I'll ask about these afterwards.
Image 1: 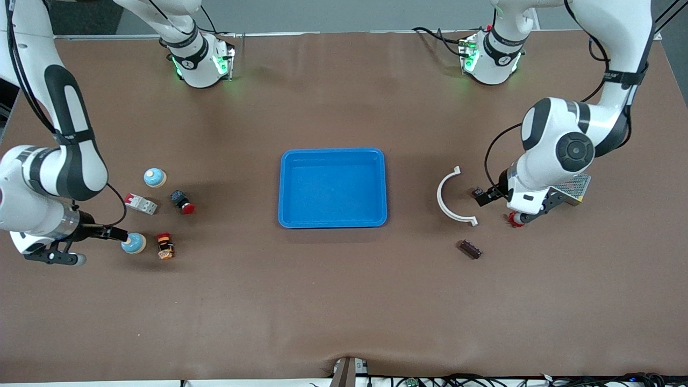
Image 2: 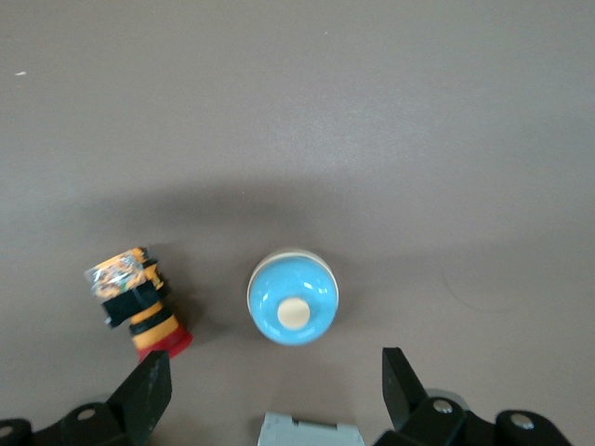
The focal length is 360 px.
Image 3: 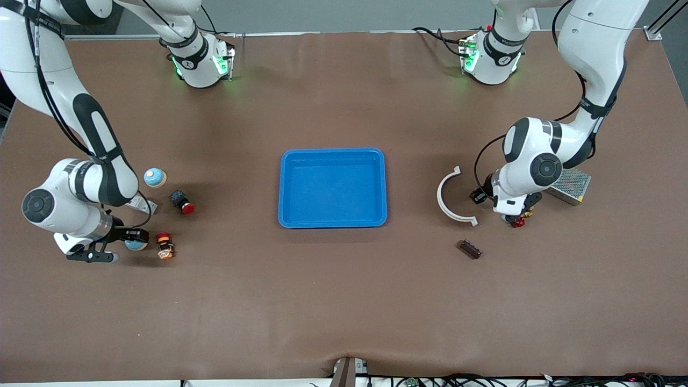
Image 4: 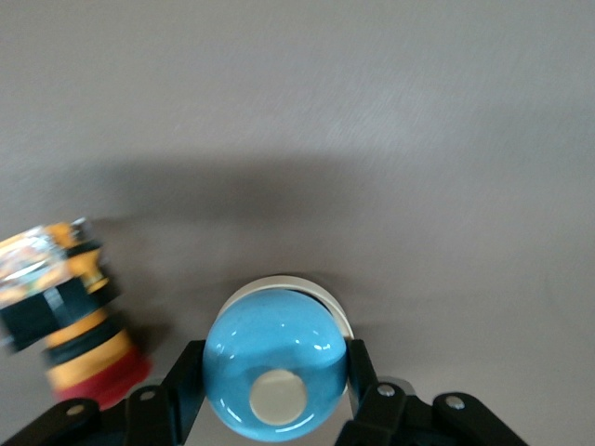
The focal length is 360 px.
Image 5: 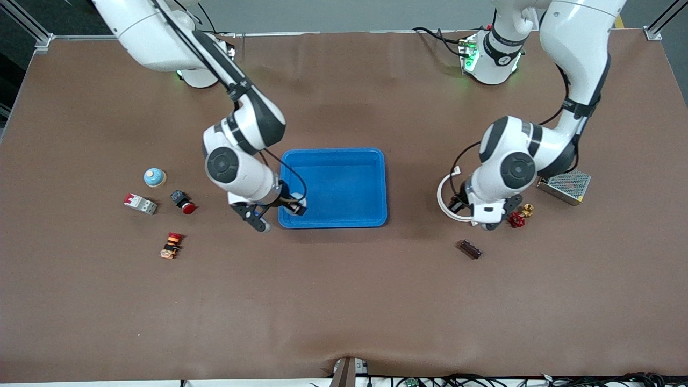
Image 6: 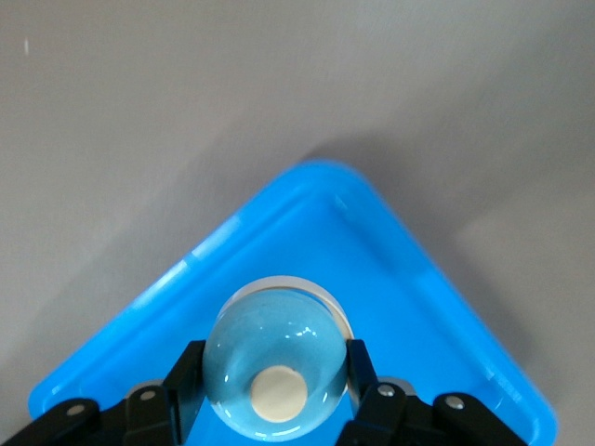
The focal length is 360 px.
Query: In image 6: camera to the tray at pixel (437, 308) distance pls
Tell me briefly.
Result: 21.0 cm or so.
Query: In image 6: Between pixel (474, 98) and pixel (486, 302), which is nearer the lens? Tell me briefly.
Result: It looks like pixel (474, 98) is nearer.
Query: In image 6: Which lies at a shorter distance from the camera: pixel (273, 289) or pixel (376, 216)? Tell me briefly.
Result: That's pixel (273, 289).
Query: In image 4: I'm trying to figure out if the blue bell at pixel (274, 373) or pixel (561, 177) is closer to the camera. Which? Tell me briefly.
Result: Going with the blue bell at pixel (274, 373).
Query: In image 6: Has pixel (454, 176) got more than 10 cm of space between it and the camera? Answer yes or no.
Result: yes
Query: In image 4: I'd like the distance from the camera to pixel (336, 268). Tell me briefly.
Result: Depth: 16.3 cm.
